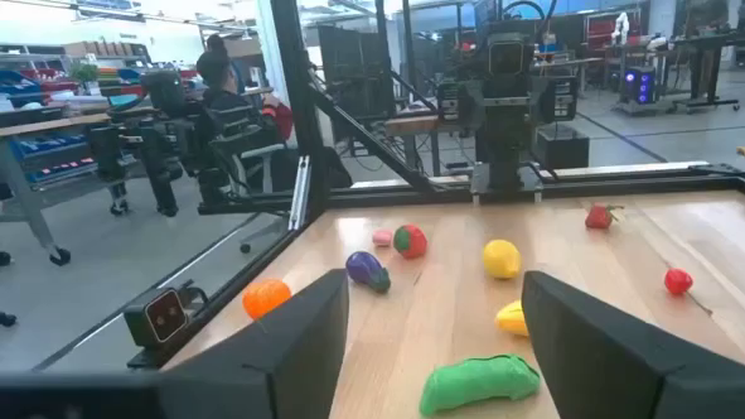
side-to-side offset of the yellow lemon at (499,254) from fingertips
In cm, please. 10.2 cm right
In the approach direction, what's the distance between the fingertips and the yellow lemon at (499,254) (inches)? 13.1 in
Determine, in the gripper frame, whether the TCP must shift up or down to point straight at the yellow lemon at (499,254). down
